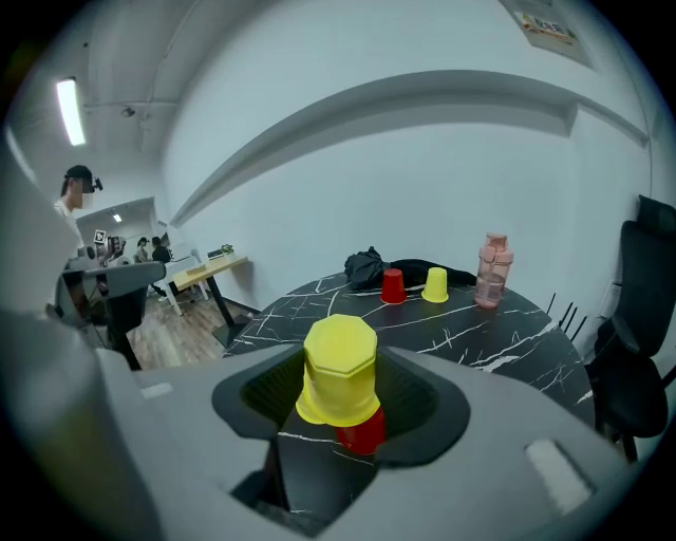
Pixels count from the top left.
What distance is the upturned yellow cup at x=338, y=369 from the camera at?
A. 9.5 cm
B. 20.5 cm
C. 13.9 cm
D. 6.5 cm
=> A.
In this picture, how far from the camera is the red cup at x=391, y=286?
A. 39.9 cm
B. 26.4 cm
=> A.
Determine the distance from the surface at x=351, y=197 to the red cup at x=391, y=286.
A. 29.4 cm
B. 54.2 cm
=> B.
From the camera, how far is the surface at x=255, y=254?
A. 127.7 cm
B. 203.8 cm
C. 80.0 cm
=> A.
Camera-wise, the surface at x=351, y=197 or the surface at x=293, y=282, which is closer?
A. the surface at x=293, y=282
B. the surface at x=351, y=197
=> B.
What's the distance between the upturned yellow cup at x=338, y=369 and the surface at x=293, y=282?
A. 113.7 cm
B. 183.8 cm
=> A.
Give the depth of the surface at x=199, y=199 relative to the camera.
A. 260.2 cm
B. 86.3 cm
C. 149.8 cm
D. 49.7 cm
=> C.
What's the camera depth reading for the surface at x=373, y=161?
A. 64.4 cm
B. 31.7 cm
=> A.
